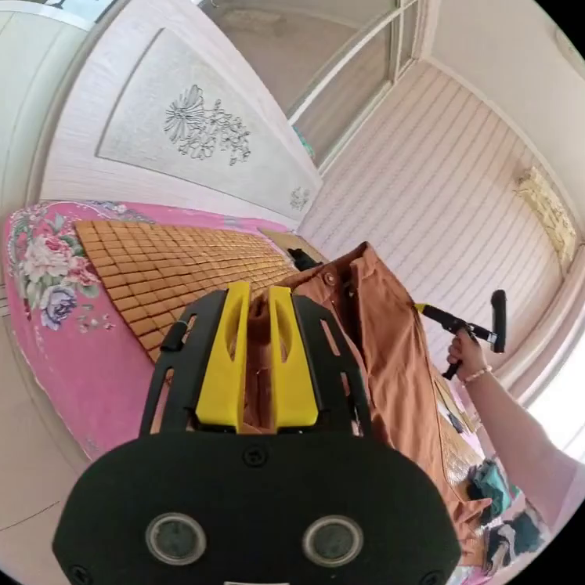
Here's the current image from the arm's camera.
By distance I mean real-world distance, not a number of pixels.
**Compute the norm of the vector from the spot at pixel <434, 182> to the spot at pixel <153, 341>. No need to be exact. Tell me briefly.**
About 7 ft, straight-line.

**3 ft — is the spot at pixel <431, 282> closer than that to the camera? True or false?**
False

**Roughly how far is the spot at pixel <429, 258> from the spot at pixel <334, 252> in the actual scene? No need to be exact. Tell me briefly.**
Around 3 ft, point to point.

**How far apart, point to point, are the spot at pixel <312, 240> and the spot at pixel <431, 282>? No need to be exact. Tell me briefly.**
The distance is about 4 ft.

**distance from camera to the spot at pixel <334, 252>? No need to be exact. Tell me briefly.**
Approximately 7 ft.

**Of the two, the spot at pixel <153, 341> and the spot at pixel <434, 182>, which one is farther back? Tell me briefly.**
My answer is the spot at pixel <434, 182>.

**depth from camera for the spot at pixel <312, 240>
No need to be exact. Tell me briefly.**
Depth: 7 ft.

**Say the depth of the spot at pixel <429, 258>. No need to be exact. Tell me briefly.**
About 6 ft from the camera.

